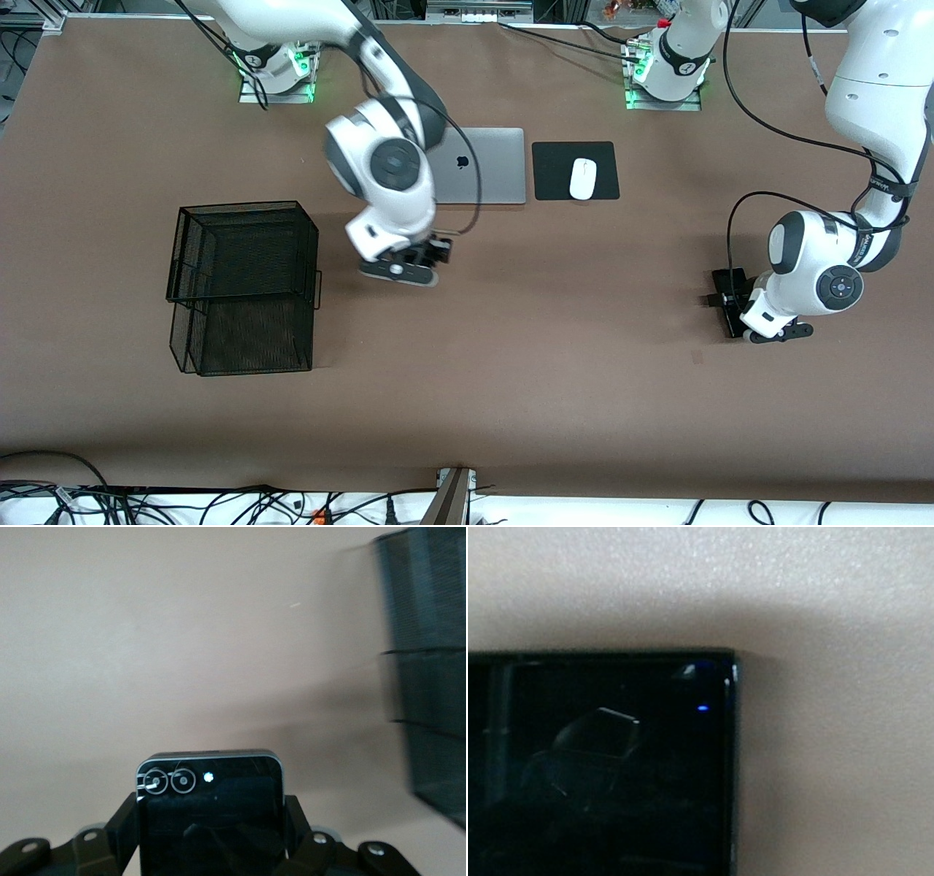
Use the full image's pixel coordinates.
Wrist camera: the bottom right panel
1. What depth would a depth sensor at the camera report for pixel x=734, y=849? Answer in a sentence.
Judging by eye, pixel x=734, y=849 is 0.122 metres from the camera.
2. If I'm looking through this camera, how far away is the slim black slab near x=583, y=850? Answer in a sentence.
The distance between the lens and the slim black slab near x=583, y=850 is 0.118 metres.
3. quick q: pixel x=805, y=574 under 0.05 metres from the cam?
no
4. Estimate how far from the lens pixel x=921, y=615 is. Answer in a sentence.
The distance from the camera to pixel x=921, y=615 is 0.119 metres.
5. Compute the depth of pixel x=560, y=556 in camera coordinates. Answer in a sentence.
Pixel x=560, y=556 appears at a camera distance of 0.117 metres.
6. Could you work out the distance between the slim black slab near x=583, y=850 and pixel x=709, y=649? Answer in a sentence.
The estimated distance from pixel x=709, y=649 to the slim black slab near x=583, y=850 is 0.055 metres.
